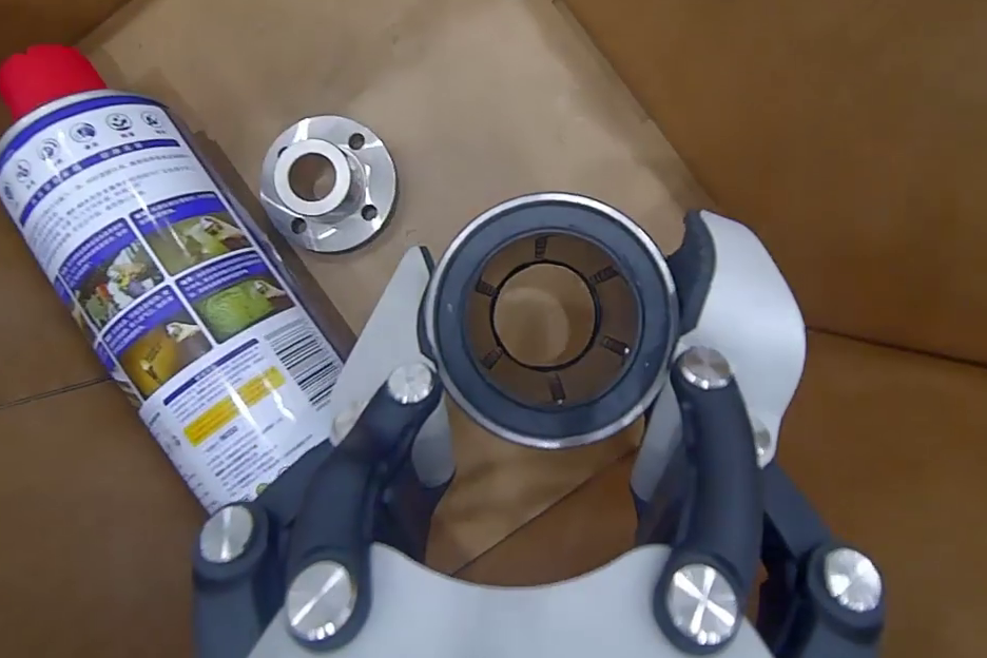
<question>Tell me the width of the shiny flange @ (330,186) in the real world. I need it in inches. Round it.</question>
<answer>2 inches, roughly.</answer>
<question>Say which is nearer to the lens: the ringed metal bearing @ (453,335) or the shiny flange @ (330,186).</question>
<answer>The ringed metal bearing is closest.</answer>
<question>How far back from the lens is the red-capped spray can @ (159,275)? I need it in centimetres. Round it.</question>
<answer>Around 15 centimetres.</answer>
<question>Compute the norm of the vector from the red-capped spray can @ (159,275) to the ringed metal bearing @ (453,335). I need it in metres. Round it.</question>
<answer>Somewhere around 0.11 metres.</answer>
